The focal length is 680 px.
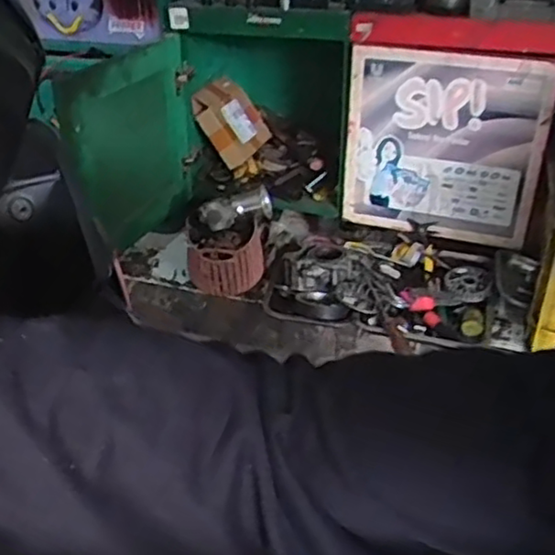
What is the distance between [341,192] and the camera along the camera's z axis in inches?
65.44

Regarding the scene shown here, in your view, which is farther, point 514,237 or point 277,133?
point 277,133

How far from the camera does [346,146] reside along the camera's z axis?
157.6 centimetres

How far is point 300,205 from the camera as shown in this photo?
166.8cm

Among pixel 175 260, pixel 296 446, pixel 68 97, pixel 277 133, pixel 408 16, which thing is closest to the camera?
pixel 296 446

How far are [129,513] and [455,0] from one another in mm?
1363

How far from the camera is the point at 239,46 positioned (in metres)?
1.570

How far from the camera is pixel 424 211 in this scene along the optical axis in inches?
61.93

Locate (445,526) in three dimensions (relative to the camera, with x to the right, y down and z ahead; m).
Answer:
(0.069, 0.102, 0.283)

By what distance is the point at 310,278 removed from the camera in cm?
144.0

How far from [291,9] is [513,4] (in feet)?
1.477

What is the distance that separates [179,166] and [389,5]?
0.586 m

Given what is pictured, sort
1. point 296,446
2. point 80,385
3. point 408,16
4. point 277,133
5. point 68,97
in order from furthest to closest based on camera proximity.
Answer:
point 277,133
point 408,16
point 68,97
point 296,446
point 80,385

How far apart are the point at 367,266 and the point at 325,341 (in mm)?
200

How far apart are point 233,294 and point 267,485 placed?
3.912 ft

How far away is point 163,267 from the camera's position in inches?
62.77

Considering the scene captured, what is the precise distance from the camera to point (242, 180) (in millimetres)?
1734

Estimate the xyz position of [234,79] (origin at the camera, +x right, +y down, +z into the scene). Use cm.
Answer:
(-10.8, -50.4, 173.9)

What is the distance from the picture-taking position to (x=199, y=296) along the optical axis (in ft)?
4.884

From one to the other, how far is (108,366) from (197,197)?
1462mm

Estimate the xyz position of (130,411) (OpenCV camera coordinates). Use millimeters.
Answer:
(-57, 52, 265)

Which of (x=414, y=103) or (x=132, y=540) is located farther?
(x=414, y=103)

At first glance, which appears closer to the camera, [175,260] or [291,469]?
[291,469]
